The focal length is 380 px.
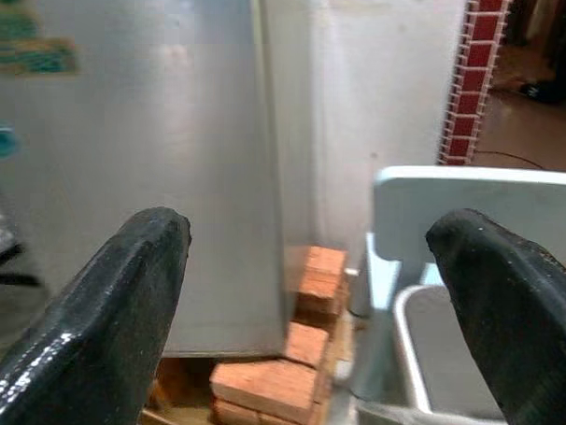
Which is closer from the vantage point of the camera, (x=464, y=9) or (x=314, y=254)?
(x=464, y=9)

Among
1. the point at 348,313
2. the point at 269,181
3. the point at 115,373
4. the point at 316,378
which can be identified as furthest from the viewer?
the point at 348,313

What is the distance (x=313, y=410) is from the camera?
763 mm

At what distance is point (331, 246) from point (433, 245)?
1022 millimetres

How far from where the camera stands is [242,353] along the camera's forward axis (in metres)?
0.806

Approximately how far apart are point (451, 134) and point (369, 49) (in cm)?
26.6

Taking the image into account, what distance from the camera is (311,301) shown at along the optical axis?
94.0 centimetres

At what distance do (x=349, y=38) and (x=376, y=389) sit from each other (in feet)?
2.595

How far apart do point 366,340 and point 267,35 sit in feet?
2.150

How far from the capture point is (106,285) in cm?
6.4

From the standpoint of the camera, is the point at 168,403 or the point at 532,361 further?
the point at 168,403

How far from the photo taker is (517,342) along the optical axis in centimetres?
6.9

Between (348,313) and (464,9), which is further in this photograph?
(348,313)

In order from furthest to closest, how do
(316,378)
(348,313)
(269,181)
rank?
(348,313) → (316,378) → (269,181)

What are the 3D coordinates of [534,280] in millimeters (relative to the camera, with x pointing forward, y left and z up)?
(67, -45, -12)

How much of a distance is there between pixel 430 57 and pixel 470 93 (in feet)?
0.381

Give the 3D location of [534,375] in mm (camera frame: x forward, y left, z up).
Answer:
(65, -44, -28)

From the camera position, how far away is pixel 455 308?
0.303 ft

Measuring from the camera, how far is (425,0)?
2.413ft

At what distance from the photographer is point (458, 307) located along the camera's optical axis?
91 millimetres

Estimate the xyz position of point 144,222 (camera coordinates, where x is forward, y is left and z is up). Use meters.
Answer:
(0.085, 0.031, -0.002)

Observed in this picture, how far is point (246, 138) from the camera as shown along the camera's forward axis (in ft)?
1.703

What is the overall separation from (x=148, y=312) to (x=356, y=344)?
40.18 inches
